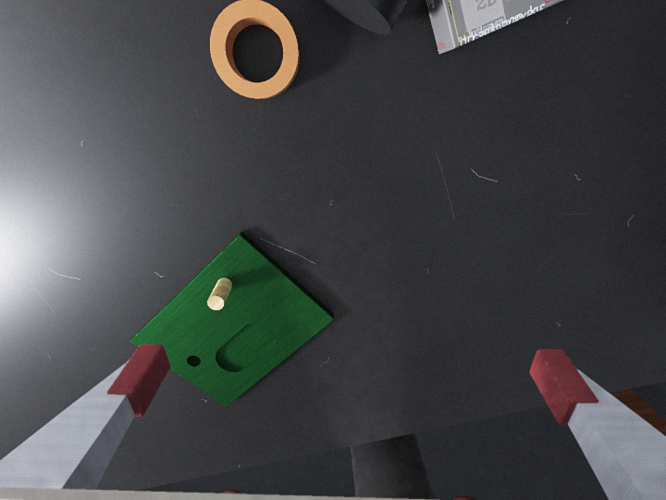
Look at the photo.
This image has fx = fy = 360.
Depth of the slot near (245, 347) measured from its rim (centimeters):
0.5 cm
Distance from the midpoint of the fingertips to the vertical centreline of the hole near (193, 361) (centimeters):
16.7 cm
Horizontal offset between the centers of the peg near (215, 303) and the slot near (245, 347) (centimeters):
5.9 cm
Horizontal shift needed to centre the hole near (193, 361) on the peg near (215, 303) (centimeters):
7.7 cm
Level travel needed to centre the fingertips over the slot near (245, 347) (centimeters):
13.2 cm
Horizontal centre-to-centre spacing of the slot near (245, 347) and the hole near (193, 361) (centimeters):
4.4 cm
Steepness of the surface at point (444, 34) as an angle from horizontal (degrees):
90 degrees
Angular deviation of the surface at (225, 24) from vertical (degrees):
89 degrees
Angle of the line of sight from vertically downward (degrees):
23 degrees
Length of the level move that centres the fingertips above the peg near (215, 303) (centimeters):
9.5 cm
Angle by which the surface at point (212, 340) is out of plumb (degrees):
90 degrees
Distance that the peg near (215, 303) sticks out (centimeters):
2.6 cm
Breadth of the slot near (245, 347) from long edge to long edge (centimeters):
2.8 cm
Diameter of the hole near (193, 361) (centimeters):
1.1 cm
